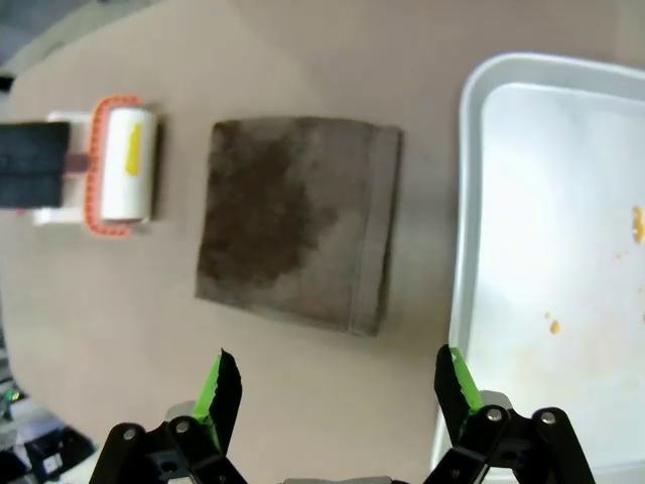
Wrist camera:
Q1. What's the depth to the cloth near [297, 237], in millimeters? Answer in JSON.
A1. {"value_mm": 290}

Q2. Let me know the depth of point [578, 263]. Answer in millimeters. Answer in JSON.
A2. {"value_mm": 229}

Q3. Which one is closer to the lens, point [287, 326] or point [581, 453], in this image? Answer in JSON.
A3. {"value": "point [581, 453]"}

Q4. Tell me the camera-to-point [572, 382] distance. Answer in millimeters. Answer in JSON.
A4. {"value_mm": 233}

